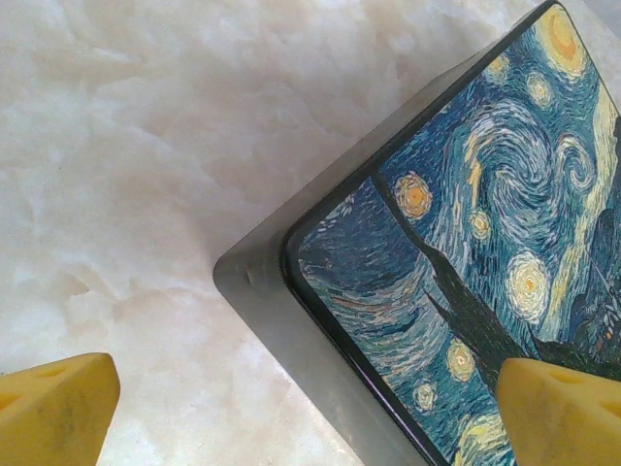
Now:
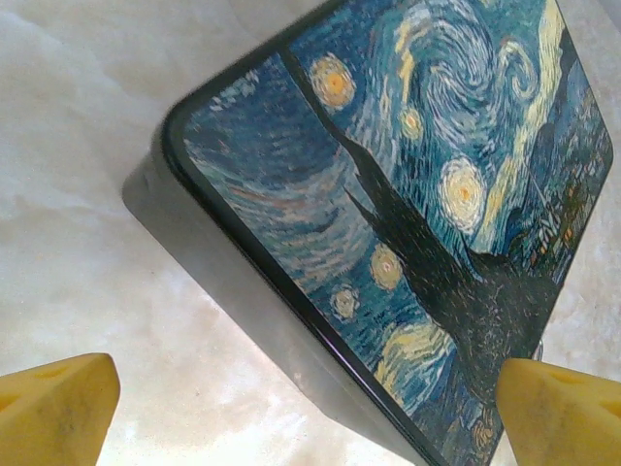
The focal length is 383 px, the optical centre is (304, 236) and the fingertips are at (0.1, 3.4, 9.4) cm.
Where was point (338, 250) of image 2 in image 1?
[418, 347]
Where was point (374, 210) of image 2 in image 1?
[449, 307]
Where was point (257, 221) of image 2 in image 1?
[353, 325]
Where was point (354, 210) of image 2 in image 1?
[432, 309]
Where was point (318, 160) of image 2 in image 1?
[402, 267]
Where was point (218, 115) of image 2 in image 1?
[323, 235]
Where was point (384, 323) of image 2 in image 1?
[460, 415]
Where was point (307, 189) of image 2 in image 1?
[393, 294]
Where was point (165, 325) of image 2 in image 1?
[243, 395]
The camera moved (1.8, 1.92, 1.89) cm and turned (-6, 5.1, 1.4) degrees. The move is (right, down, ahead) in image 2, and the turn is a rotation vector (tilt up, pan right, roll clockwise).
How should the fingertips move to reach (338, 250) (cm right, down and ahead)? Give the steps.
Match in image 1: (418, 347)
Lens distortion: small
With the camera's turn undone = (418, 347) rotated by (6, -5.1, -1.4) degrees = (382, 300)
Shift in y = 300 - 250 = 50 px
Pixels from centre = 300 - 236 = 64 px
Depth = (focal length * move down - pixels from centre * move ahead) / shift = (383 * 1.92 - 64 * 1.89) / 50 = (735.36 - 120.96) / 50 = 614.4 / 50 = 12.3 cm
Right of the camera = (x - centre x) * depth / focal length = (338 - 304) * 12.3 / 383 = 1.1 cm
Down from the camera = (y - centre y) * depth / focal length = (250 - 236) * 12.3 / 383 = 0.4 cm
Offset = (right, down, depth) - fingertips = (1.1, 0.4, 12.3) - (0.1, 3.4, 9.4) = (1.0, -3.0, 2.9) cm
Between the fingers? no
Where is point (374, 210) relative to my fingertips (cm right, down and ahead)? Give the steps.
Match in image 1: (449, 307)
Lens distortion: small
With the camera's turn undone = (449, 307) rotated by (6, -5.1, -1.4) degrees = (411, 262)
Shift in y = 262 - 210 = 52 px
Pixels from centre = 262 - 236 = 26 px
Depth = (focal length * move down - pixels from centre * move ahead) / shift = (383 * 1.92 - 26 * 1.89) / 52 = (735.36 - 49.14) / 52 = 686.22 / 52 = 13.2 cm
Right of the camera = (x - centre x) * depth / focal length = (374 - 304) * 13.2 / 383 = 2.4 cm
Down from the camera = (y - centre y) * depth / focal length = (210 - 236) * 13.2 / 383 = -0.9 cm
Offset = (right, down, depth) - fingertips = (2.4, -0.9, 13.2) - (0.1, 3.4, 9.4) = (2.3, -4.3, 3.8) cm
Between the fingers? no
